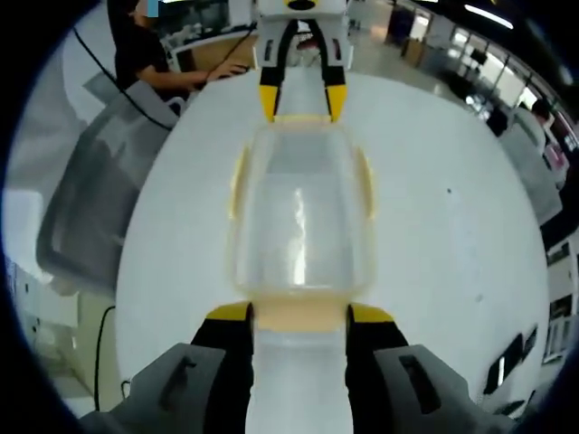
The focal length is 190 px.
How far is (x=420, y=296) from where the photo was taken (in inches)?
8.06

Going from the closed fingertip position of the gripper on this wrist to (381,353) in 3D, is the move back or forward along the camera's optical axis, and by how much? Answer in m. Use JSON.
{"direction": "back", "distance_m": 0.073}

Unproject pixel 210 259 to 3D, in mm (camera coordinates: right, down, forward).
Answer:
(-112, 51, 226)

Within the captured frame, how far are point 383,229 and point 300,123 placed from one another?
0.173m

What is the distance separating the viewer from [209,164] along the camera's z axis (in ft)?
0.968

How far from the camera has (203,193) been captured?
0.882ft

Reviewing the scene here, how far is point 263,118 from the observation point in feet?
1.140

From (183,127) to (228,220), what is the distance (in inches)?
11.57

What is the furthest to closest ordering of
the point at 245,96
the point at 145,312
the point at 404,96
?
the point at 404,96 > the point at 245,96 > the point at 145,312

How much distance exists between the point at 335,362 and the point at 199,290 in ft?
0.609

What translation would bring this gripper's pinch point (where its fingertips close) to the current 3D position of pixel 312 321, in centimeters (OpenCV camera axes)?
(-0.1, 1.2, -1.2)

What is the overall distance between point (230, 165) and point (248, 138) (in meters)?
0.069

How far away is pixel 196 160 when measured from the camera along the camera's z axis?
300 millimetres

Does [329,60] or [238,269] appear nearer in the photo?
[329,60]

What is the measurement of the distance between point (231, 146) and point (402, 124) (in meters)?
0.377

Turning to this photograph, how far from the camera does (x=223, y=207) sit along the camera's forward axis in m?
0.259

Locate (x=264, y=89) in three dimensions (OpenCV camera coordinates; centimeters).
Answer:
(-3.5, -13.9, 16.8)

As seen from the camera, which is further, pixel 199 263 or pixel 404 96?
pixel 404 96

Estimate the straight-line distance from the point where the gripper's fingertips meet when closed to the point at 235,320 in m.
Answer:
0.061

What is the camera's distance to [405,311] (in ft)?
0.647

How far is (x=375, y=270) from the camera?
222 millimetres

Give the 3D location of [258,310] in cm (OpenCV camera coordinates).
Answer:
(-2.6, 5.9, 11.4)

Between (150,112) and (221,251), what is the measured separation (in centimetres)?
39.9

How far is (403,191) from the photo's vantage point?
27.5 cm

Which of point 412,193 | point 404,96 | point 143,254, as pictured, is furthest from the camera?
point 404,96

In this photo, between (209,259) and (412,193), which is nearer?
(209,259)

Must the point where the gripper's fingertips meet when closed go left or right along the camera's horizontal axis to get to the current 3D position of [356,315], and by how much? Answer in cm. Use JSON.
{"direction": "right", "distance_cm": 2.1}
